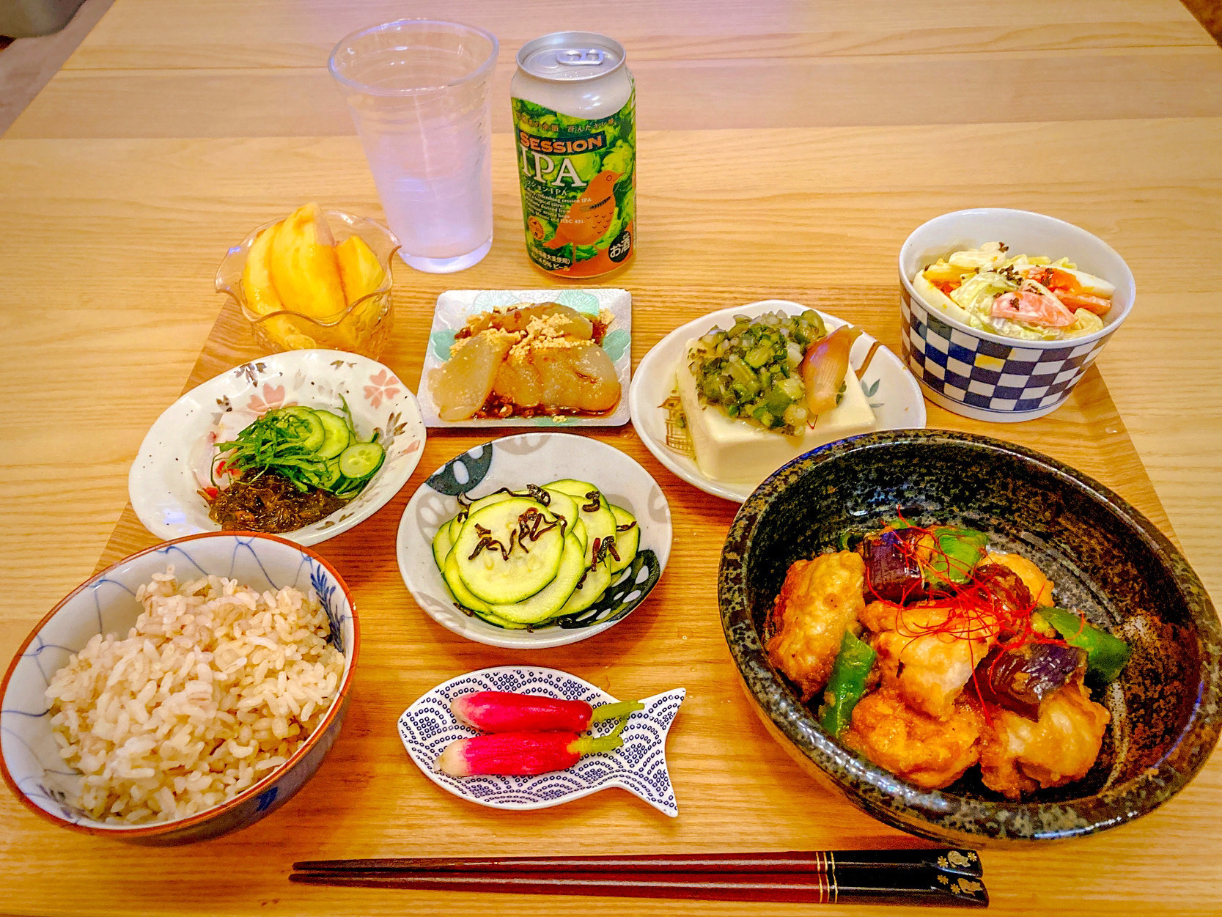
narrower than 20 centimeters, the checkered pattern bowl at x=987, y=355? yes
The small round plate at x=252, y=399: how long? 12.6 centimeters or so.
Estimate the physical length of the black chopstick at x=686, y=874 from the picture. That's around 21.3 centimeters.
